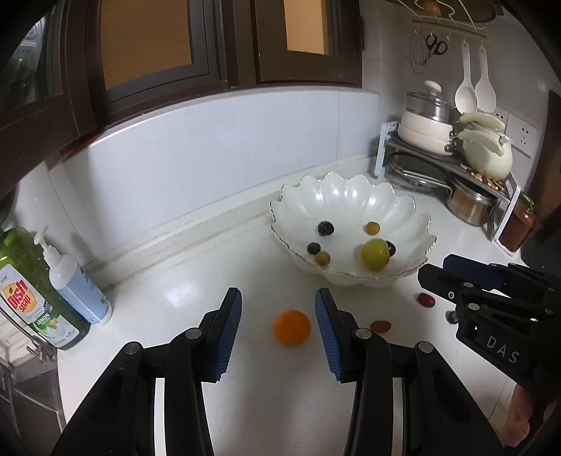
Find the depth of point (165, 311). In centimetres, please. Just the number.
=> 29
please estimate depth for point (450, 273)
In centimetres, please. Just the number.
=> 11
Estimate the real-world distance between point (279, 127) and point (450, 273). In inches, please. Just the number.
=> 15
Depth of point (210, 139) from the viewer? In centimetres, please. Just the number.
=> 32
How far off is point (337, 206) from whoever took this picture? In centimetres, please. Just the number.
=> 44
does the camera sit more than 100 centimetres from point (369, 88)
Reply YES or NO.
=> NO
